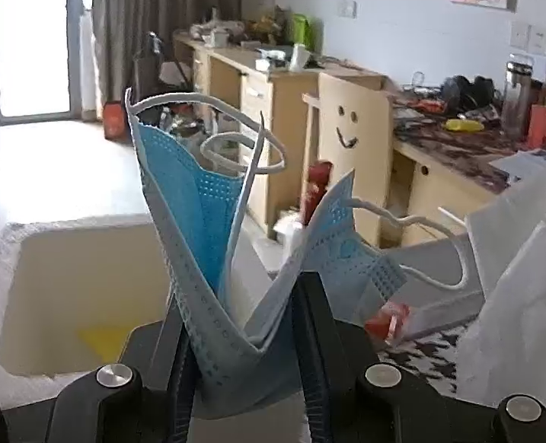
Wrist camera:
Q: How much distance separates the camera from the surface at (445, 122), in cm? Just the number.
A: 121.9
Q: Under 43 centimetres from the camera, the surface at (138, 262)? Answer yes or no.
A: Yes
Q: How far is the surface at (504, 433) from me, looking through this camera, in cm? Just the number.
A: 6.8
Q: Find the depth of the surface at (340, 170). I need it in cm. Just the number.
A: 135.5
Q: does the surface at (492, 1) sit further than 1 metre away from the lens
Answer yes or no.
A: Yes
